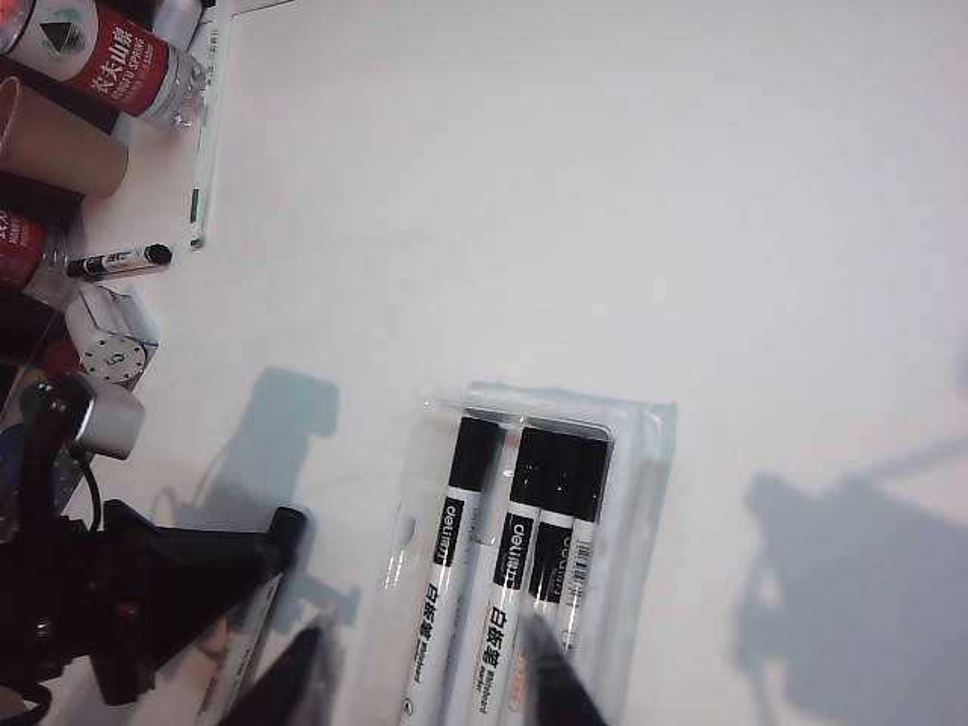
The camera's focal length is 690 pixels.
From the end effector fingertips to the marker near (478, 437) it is 20.4 cm.
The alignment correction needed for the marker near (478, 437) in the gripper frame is 0.1 cm left and 10.3 cm down.
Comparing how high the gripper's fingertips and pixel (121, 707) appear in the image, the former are higher.
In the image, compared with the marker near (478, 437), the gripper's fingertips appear lower.
